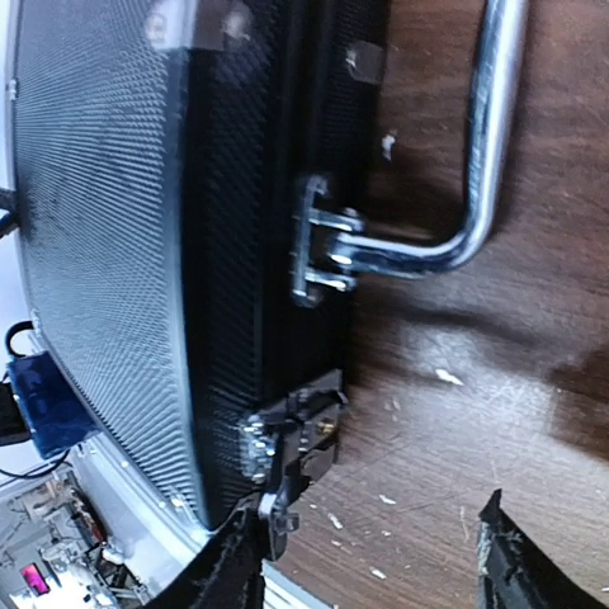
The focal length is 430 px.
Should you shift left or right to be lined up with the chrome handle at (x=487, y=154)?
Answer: right
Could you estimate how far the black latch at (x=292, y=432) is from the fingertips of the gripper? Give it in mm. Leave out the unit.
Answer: 37
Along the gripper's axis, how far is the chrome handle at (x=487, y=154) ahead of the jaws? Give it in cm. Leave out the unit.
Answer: 3.6
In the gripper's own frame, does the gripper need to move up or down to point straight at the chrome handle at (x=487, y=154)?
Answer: up
